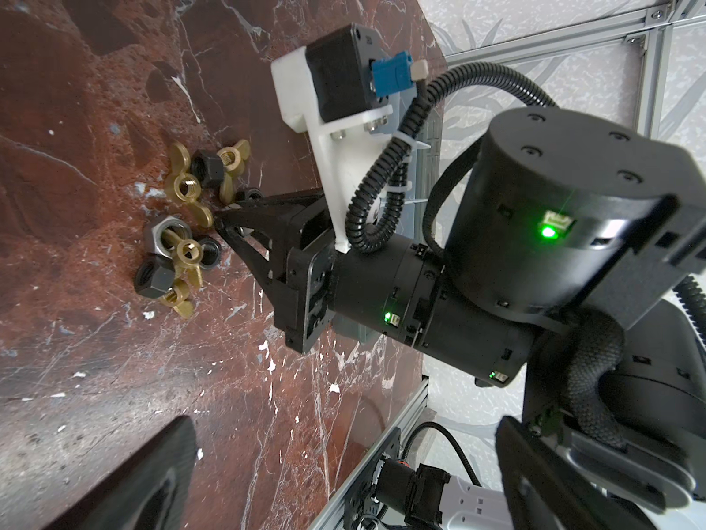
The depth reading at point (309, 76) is 5.1 in.
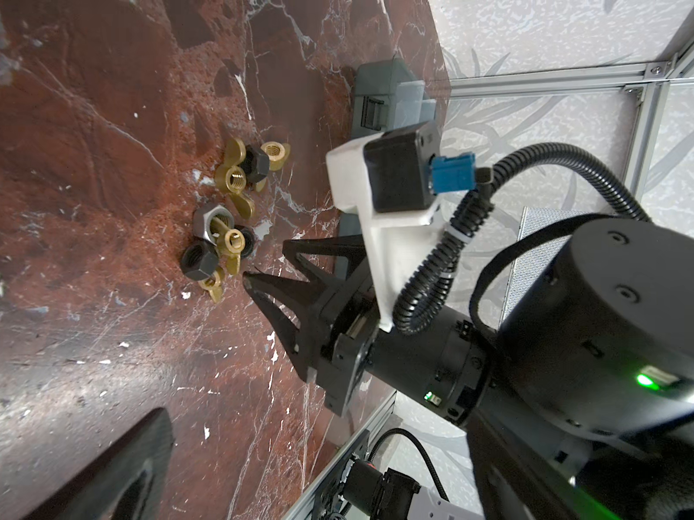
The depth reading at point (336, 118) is 11.9 in.
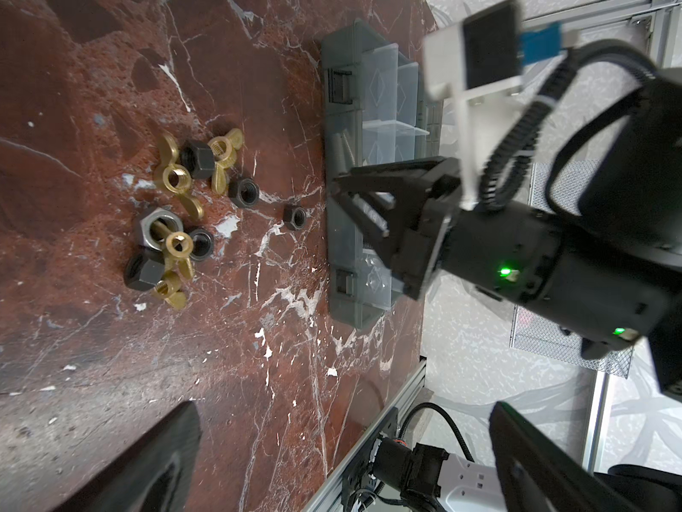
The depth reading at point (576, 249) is 5.9 in.
